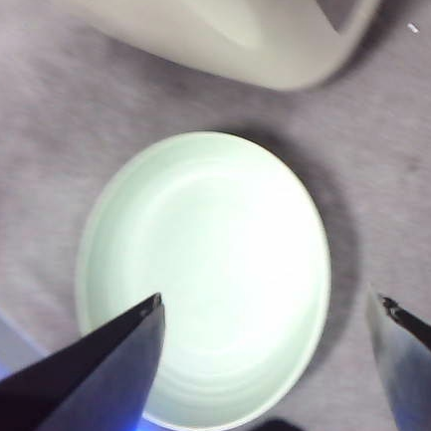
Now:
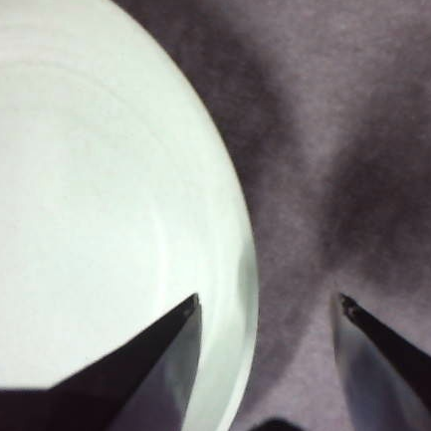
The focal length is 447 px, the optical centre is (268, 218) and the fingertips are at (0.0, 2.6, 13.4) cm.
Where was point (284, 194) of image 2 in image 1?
[340, 234]
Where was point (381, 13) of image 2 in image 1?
[383, 148]
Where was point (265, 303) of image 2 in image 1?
[332, 293]
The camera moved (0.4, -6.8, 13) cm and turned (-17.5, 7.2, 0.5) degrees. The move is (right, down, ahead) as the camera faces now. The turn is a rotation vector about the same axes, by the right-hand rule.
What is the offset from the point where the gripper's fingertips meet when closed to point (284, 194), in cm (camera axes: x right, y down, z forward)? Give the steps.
In image 1: (340, 234)
Lens distortion: small
Without the rotation = (340, 234) rotated by (17.5, -7.2, -0.5) degrees = (284, 95)
Parallax in y = 95 - 194 = -99 px
Pixels from centre = 95 - 218 = -123 px
Depth = (focal length * move down - pixels from centre * move ahead) / parallax = (447 * (-6.8) - (-123) * 13) / (-99) = (-3039.6 - (-1599)) / (-99) = -1440.6 / (-99) = 14.6 cm
Right of the camera = (x - centre x) * depth / focal length = (284 - 268) * 14.6 / 447 = 0.5 cm
Down from the camera = (y - centre y) * depth / focal length = (194 - 218) * 14.6 / 447 = -0.8 cm
From the fingertips = (right, down, depth) - fingertips = (0.5, -0.8, 14.6) - (0.0, 2.6, 13.4) = (0.5, -3.4, 1.2) cm
Between the fingers? no
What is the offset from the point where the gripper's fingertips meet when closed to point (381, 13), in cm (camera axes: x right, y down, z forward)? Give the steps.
In image 1: (383, 148)
Lens distortion: small
Without the rotation = (383, 148) rotated by (17.5, -7.2, -0.5) degrees = (332, -1)
Parallax in x = 332 - 381 = -49 px
Pixels from centre = 332 - 268 = 64 px
Depth = (focal length * move right - pixels from centre * move ahead) / parallax = (447 * 0.4 - 64 * 13) / (-49) = (178.8 - 832) / (-49) = -653.2 / (-49) = 13.3 cm
Right of the camera = (x - centre x) * depth / focal length = (381 - 268) * 13.3 / 447 = 3.4 cm
Down from the camera = (y - centre y) * depth / focal length = (13 - 218) * 13.3 / 447 = -6.1 cm
From the fingertips = (right, down, depth) - fingertips = (3.4, -6.1, 13.3) - (0.0, 2.6, 13.4) = (3.4, -8.7, -0.1) cm
Between the fingers? no
